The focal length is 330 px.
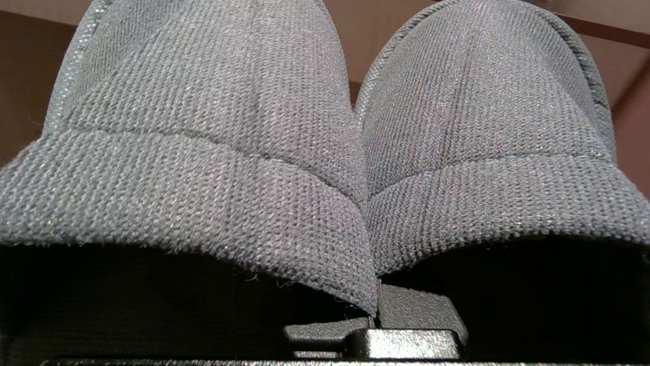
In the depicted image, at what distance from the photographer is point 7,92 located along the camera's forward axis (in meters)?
0.700

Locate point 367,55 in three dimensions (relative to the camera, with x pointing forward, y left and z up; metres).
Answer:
(0.556, -0.066, 0.216)

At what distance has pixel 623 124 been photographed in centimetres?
53.9

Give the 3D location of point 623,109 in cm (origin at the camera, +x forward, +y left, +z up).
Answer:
(55.4, -50.1, 12.6)

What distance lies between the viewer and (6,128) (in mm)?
715

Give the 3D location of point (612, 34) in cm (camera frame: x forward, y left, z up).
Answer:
(53.8, -46.8, 24.4)

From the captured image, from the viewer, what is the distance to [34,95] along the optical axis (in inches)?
30.26

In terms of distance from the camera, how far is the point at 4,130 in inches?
27.98

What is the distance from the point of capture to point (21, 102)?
2.422 ft

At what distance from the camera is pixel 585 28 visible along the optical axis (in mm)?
536

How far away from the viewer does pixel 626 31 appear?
1.744ft

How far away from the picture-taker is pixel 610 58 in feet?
1.818
